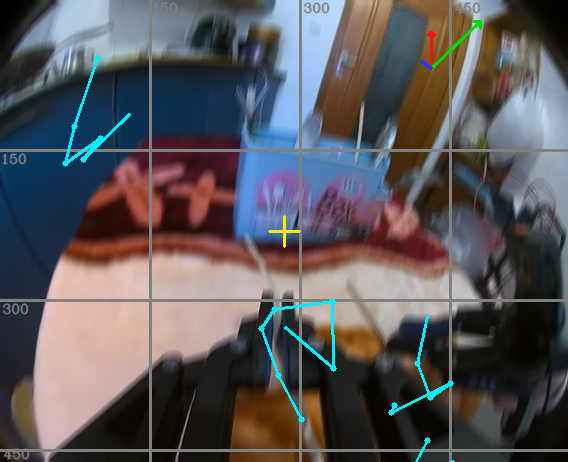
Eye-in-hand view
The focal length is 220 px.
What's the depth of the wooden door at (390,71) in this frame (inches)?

36.6 inches

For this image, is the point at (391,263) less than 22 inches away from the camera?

yes

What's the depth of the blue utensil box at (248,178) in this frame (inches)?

7.6 inches

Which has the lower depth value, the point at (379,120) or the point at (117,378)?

the point at (117,378)

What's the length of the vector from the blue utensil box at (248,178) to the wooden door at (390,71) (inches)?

57.5 inches

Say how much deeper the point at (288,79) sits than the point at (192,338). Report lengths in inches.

43.1 inches

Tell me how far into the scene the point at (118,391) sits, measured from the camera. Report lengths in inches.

3.8 inches

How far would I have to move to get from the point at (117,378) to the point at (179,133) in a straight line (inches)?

33.8 inches

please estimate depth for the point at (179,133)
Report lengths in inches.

28.4 inches

